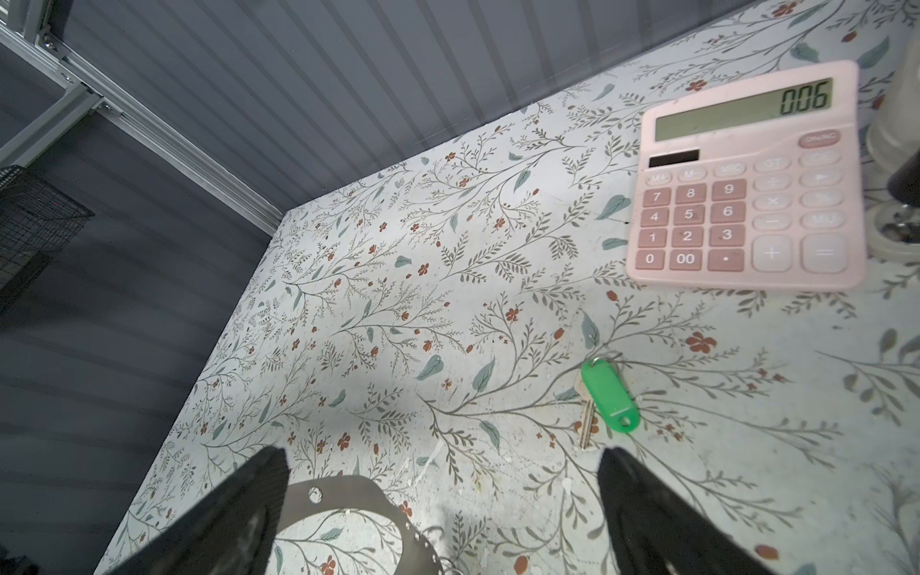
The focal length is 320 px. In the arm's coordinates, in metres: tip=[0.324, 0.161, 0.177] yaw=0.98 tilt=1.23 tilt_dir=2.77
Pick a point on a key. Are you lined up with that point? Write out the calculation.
Key: pixel (587, 419)
Going straight down, the gripper lands at: (579, 517)
Error right in the image: about 0.020 m
Error up in the image: about 0.052 m
Image right, in the arm's axes = (cos(yaw), sin(yaw)) = (cos(0.98), sin(0.98)) = (0.557, 0.830)
Image up, in the arm's axes = (-sin(yaw), cos(yaw)) = (-0.830, 0.557)
Move = error right * image right + error up * image up = 0.020 * (0.557, 0.830) + 0.052 * (-0.830, 0.557) = (-0.032, 0.046) m
New position = tip + move = (0.324, 0.161) + (-0.032, 0.046) = (0.292, 0.207) m
Distance to move = sqrt((-0.032)^2 + 0.046^2) = 0.056 m
Lined up (within 0.02 m)? 0.056 >= 0.02, so no
